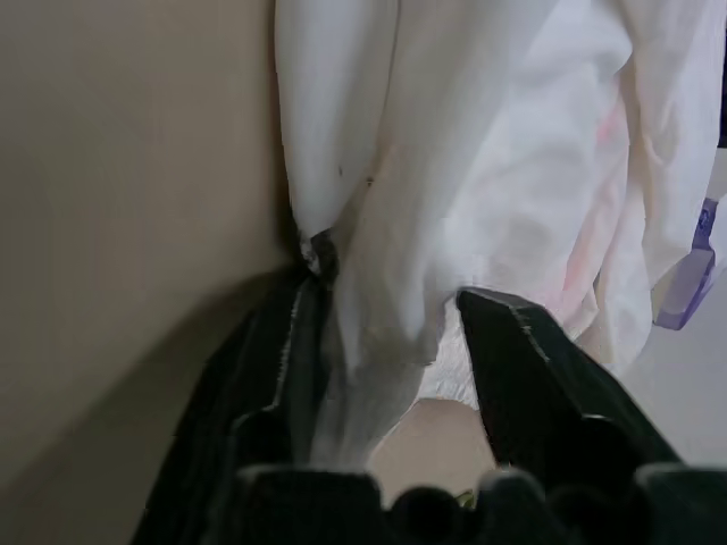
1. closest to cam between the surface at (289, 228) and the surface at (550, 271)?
The surface at (289, 228).
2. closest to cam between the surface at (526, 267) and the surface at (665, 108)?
The surface at (526, 267).
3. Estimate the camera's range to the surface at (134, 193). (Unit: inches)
2.7 inches.
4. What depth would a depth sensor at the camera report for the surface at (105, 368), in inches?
2.8 inches.
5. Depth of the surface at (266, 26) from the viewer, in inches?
2.9 inches.
